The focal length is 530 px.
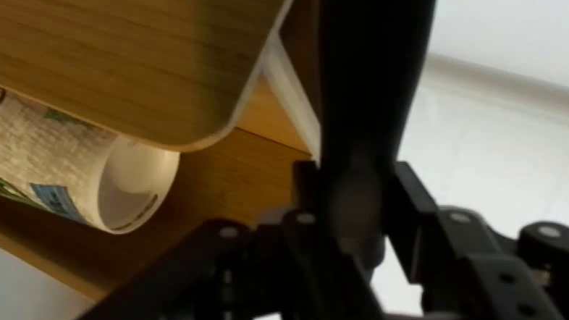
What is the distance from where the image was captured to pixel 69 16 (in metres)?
0.196

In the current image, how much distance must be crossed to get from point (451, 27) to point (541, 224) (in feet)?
2.482

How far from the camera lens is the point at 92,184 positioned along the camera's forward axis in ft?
0.693

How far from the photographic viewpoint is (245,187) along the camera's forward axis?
10.76 inches

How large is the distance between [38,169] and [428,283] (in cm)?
16.3

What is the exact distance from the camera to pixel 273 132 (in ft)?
0.865

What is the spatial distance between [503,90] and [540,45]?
89 millimetres

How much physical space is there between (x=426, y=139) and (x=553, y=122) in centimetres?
19.0

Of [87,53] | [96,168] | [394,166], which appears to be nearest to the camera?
[394,166]

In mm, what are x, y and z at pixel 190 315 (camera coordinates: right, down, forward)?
(-18, 29, 101)

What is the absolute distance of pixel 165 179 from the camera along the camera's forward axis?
26.3 centimetres

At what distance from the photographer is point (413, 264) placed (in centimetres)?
14.3

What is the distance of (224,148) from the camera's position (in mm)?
281

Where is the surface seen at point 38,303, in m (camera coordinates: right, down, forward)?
(-0.471, 0.275, 1.003)

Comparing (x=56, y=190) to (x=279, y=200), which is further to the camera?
(x=279, y=200)

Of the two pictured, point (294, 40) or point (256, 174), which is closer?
point (294, 40)

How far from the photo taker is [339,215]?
0.505 ft

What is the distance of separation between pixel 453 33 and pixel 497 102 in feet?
0.441

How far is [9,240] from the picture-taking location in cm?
24.8

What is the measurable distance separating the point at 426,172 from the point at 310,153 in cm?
64.8

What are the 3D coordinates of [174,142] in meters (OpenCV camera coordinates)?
(-0.036, -0.006, 0.171)

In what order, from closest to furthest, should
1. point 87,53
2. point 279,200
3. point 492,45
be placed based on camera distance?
1. point 87,53
2. point 279,200
3. point 492,45

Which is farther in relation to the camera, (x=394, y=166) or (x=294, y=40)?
(x=294, y=40)
